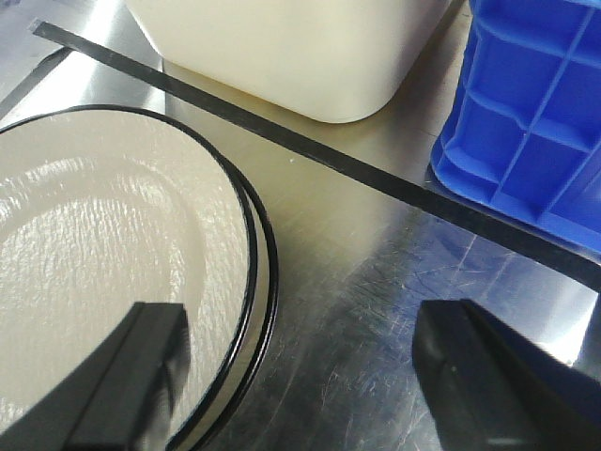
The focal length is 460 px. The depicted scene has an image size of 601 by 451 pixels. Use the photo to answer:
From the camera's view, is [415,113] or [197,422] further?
[415,113]

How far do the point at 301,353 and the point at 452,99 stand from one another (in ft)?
0.717

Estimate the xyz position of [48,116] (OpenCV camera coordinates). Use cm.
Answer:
(-16.0, -5.9, 29.7)

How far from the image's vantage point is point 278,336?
0.283m

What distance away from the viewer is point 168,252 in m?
0.272

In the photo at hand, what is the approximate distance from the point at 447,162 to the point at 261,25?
5.73 inches

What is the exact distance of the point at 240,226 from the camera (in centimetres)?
25.1

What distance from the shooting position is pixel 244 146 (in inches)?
13.94

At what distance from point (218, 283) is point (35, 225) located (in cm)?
13.3

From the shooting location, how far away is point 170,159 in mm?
278

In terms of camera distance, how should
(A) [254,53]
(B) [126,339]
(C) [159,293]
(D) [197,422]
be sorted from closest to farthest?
(B) [126,339], (D) [197,422], (C) [159,293], (A) [254,53]

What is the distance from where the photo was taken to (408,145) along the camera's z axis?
340mm

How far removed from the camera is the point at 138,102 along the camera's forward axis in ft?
1.295

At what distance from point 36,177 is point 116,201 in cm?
5.8

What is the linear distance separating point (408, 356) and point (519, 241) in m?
0.104

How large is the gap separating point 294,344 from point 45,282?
0.494 feet

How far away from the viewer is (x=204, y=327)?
0.789ft

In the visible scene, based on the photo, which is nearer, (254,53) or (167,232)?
(167,232)

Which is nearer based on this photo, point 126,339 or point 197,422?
point 126,339

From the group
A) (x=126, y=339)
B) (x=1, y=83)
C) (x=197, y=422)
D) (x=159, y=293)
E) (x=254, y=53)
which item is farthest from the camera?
(x=1, y=83)

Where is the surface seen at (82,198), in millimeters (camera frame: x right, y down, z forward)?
(-139, -7, 296)

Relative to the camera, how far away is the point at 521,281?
0.948 ft

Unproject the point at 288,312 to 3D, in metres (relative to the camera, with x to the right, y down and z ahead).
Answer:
(-0.008, 0.063, 0.289)
